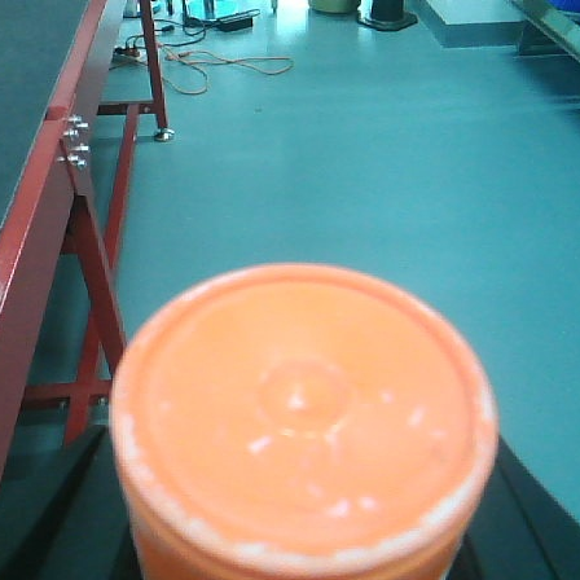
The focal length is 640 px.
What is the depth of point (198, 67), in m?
2.851
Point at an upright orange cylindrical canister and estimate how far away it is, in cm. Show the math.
Position in the image: (301, 421)
Opposite edges: (113, 442), (496, 442)
Apparent size = 496 - 113 = 383 px
Actual size ≈ 4.8 cm
Depth = focal length * actual size / apparent size = 640 * 4.8 / 383 = 8.0 cm
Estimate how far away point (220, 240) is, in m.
2.023
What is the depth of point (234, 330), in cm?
9.3
